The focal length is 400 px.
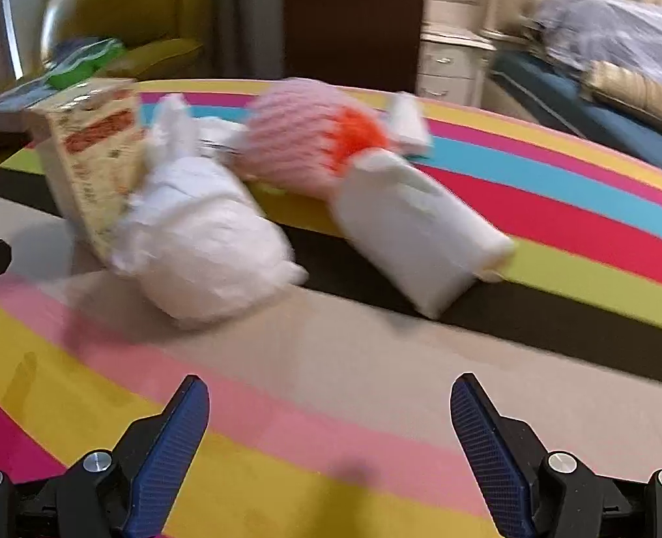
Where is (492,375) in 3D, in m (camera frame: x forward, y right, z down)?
(0.159, 0.070, 0.046)

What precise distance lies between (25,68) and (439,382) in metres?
2.13

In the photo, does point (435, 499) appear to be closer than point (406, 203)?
Yes

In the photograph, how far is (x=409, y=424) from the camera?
14.4 cm

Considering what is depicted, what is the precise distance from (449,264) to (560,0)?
1677 mm

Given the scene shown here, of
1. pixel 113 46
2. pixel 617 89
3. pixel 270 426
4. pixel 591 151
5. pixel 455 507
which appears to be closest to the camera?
pixel 455 507

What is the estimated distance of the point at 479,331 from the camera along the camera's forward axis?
0.582 ft

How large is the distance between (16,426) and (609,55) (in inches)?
70.35

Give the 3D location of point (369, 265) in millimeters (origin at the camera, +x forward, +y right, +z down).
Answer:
(210, 20, -2)

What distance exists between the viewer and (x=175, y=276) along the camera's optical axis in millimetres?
150

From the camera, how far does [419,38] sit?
0.65 meters

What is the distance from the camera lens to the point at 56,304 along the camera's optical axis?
0.18 metres

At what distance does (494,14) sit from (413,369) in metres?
1.95

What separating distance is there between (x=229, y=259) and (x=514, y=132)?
1.092 ft

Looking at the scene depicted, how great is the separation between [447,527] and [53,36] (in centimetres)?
205.4

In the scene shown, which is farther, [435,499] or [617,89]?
[617,89]

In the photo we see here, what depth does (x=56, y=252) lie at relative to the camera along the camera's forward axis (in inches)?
8.59

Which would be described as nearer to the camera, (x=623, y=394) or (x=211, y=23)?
(x=623, y=394)

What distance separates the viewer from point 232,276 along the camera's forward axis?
162 millimetres

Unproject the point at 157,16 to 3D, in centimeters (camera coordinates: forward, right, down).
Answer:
(121.8, -66.7, -97.8)

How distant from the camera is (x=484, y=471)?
84 mm

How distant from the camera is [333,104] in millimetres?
195

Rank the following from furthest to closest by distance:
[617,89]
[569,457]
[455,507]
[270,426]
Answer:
[617,89] > [270,426] > [455,507] > [569,457]
